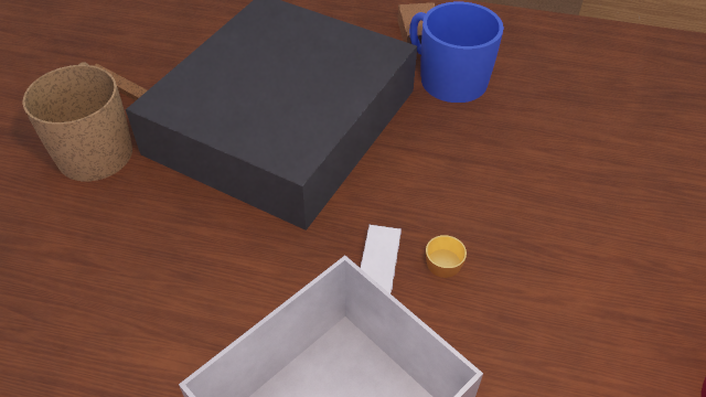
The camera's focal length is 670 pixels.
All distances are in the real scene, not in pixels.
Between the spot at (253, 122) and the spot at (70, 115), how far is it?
0.228 meters

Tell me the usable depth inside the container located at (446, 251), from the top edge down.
0.019 meters

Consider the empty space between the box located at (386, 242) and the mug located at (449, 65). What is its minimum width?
0.220 meters

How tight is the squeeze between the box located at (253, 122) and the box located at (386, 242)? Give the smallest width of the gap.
0.059 meters

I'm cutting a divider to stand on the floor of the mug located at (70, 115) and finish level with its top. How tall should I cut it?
0.089 meters

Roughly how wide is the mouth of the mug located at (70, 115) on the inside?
0.089 meters

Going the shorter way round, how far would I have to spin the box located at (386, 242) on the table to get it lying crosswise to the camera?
80°

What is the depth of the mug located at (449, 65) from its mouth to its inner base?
0.081 meters

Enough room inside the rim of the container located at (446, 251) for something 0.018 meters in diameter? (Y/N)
Y

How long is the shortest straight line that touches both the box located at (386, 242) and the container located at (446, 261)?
0.027 meters

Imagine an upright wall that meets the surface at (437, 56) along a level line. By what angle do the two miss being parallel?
2°

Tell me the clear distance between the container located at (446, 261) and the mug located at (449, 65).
0.222 meters

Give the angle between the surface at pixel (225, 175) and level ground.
90°

